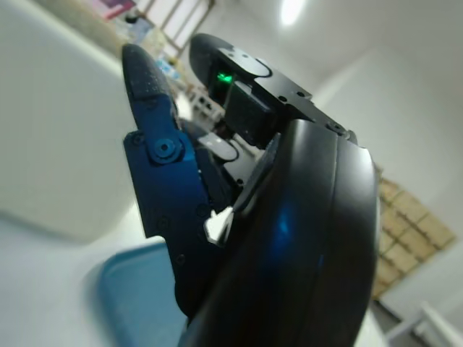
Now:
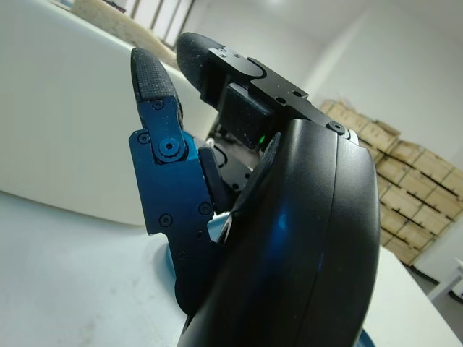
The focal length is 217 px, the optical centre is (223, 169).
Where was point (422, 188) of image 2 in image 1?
[397, 226]
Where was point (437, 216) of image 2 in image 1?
[407, 255]
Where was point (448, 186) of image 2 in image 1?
[421, 228]
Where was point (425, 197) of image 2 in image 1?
[399, 235]
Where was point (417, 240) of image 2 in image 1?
[385, 276]
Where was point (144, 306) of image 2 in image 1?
[61, 332]
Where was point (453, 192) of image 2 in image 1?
[426, 236]
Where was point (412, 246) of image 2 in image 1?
[380, 281]
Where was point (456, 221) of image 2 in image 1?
[424, 263]
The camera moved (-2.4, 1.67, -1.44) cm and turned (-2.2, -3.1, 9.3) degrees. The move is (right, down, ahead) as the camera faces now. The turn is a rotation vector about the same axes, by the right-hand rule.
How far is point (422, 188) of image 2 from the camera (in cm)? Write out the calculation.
In image 1: (397, 226)
Lens distortion: small
With the camera's turn undone = (397, 226) rotated by (2.2, 3.1, -9.3) degrees = (423, 189)
Shift in x = 423 - 422 = 1 px, too small to triangulate
Estimated depth ~ 281.5 cm
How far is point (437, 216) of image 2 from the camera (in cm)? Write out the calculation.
In image 1: (407, 255)
Lens distortion: small
With the camera's turn undone = (407, 255) rotated by (2.2, 3.1, -9.3) degrees = (437, 217)
Shift in y = 217 - 216 = 1 px, too small to triangulate
Estimated depth ~ 284.0 cm
